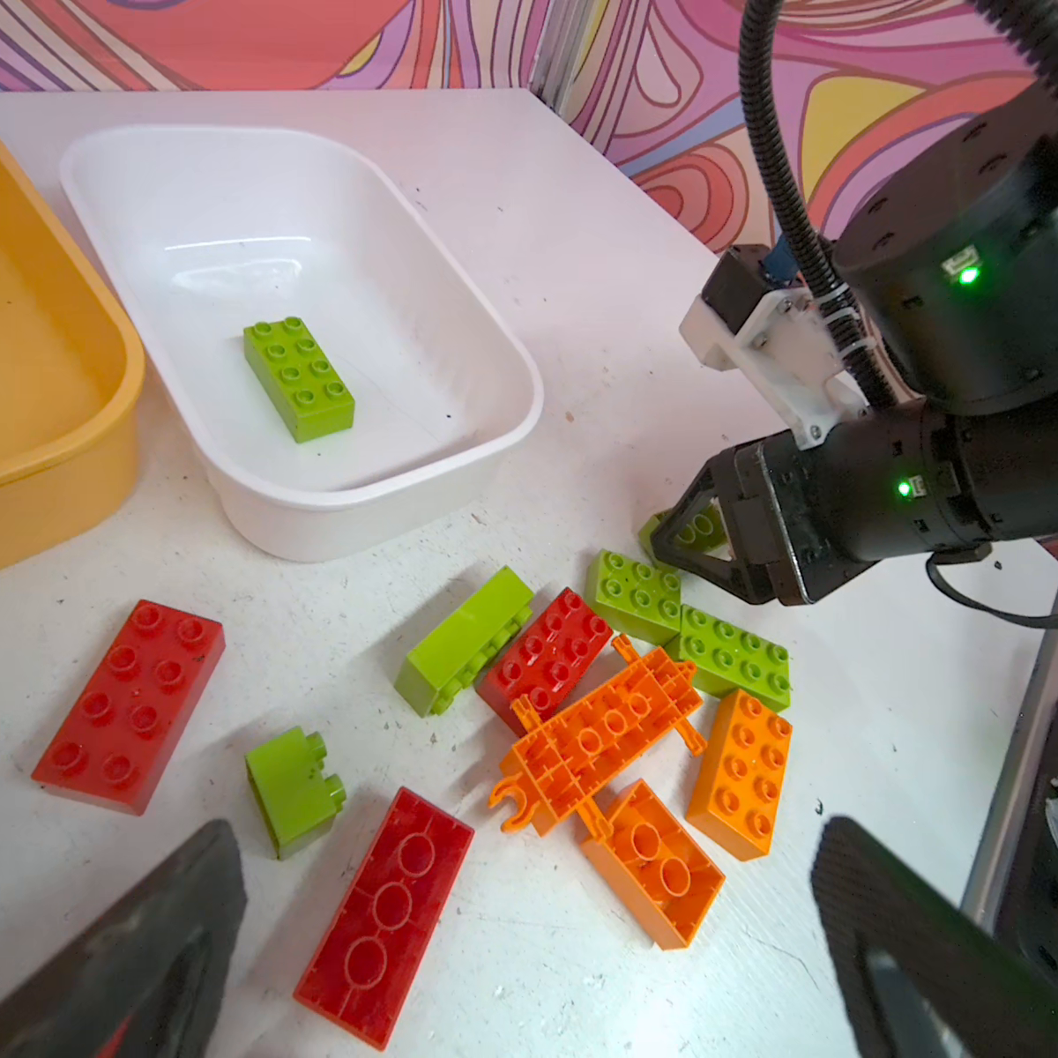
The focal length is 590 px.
> Must the small green brick near (293, 794) go left or right to be in the horizontal centre of the picture?
A) right B) left
A) right
> With respect to the red brick near (385, 916), what is the relative position of the small green brick near (293, 794) along the camera's left/right, up/down and forward/back axes?
A) right: 0.031 m, up: 0.038 m, back: 0.000 m B) right: 0.031 m, down: 0.038 m, back: 0.000 m C) left: 0.031 m, down: 0.038 m, back: 0.000 m D) left: 0.031 m, up: 0.038 m, back: 0.000 m
D) left: 0.031 m, up: 0.038 m, back: 0.000 m
